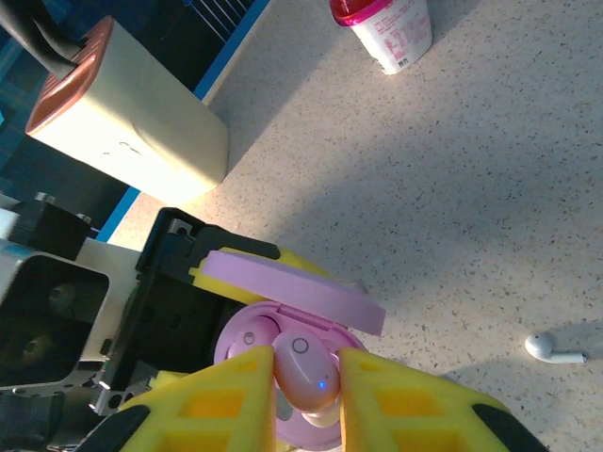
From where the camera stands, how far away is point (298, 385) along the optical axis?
85 millimetres

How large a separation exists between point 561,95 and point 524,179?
0.269 feet

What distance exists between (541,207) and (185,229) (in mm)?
263

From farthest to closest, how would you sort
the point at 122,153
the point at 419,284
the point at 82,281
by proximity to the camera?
the point at 122,153, the point at 419,284, the point at 82,281

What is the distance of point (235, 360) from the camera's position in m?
0.082

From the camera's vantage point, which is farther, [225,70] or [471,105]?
[225,70]

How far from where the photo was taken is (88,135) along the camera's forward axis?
40.8 cm

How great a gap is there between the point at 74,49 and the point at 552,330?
53.4 cm

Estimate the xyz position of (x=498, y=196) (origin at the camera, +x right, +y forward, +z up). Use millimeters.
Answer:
(162, 304, 28)

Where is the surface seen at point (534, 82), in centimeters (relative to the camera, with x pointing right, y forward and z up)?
(20.7, 32.5, 13.2)

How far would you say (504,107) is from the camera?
331mm

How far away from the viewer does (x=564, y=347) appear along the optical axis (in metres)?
0.242

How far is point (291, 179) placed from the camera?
445mm

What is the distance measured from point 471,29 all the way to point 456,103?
9.5 centimetres

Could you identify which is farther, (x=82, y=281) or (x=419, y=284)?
(x=419, y=284)

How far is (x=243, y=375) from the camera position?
0.075 m

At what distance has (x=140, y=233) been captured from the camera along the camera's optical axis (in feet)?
1.905
